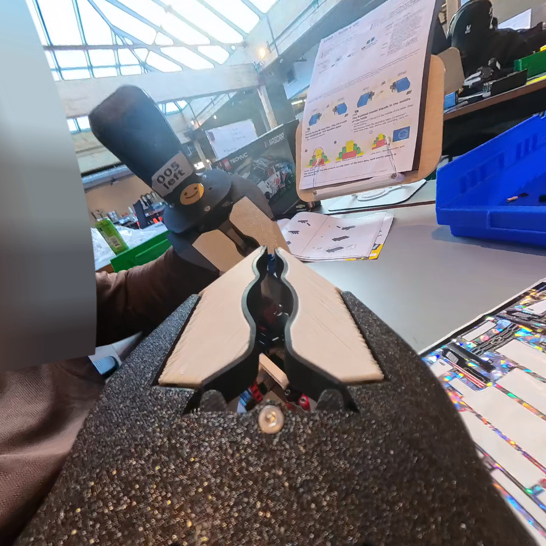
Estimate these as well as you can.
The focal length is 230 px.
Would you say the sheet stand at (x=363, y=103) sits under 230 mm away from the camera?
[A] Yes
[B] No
[B]
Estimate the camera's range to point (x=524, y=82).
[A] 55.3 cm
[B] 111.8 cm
[B]
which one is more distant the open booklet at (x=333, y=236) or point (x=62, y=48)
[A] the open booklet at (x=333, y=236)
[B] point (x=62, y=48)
[B]
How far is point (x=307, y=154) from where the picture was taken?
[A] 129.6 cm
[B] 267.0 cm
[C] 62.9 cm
[C]
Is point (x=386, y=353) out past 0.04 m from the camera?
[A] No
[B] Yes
[B]
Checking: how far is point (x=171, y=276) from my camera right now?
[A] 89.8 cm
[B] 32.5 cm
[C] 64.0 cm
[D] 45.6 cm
[B]
